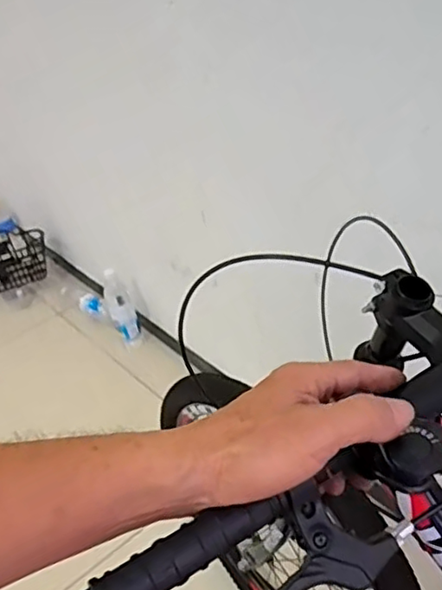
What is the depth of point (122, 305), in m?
1.579
